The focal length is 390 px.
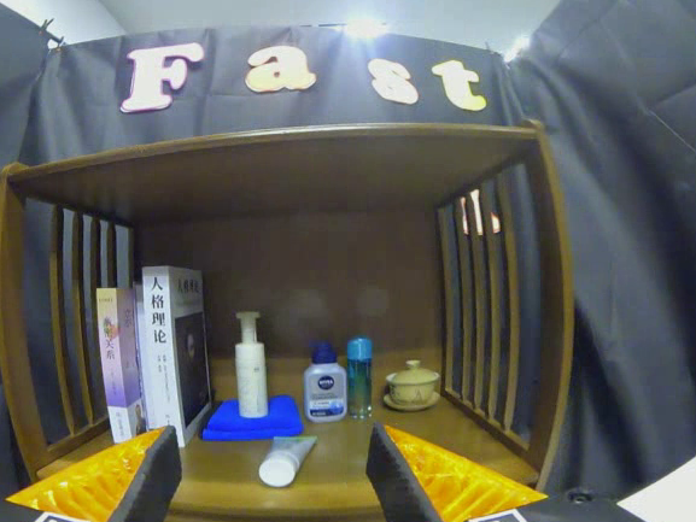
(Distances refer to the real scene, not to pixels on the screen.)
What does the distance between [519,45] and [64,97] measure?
6.337 ft

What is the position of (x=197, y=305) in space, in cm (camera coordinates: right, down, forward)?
(-22.2, 7.6, 55.3)

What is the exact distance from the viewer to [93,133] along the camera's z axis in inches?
41.07

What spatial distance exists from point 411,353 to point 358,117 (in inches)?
39.35

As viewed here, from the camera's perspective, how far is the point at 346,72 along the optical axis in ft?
4.423

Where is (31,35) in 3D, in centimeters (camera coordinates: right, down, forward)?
(-119.3, -109.3, 93.3)

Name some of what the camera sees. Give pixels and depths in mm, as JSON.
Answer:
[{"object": "bench", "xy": [343, 455], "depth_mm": 421}, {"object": "white tube", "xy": [286, 459], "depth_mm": 347}, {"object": "wooden cabinet", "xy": [284, 176], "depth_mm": 442}]

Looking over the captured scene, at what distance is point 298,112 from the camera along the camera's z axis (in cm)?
126.1

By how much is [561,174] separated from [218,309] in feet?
3.936

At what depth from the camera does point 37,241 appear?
74.2 centimetres

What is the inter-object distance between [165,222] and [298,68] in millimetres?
1020

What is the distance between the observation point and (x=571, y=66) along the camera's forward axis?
3.685ft

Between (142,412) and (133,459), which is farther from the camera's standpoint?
(142,412)

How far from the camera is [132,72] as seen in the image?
1.141 m

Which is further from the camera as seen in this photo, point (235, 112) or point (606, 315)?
point (235, 112)

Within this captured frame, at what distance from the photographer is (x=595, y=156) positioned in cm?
106.9

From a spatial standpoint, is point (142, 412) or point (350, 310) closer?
point (142, 412)

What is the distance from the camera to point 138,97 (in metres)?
1.122
